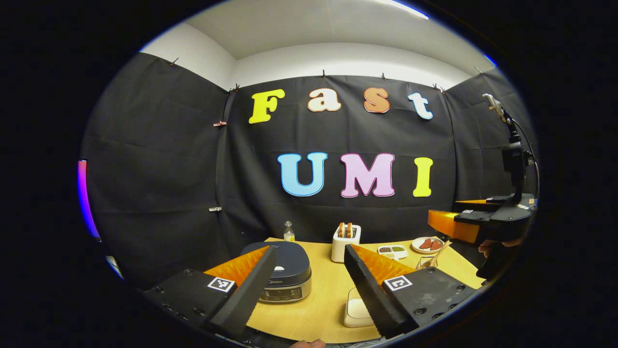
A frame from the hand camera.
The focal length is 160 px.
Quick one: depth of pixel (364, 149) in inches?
37.0
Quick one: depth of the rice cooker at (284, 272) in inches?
13.0
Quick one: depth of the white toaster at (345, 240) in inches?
24.9
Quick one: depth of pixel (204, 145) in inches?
37.2
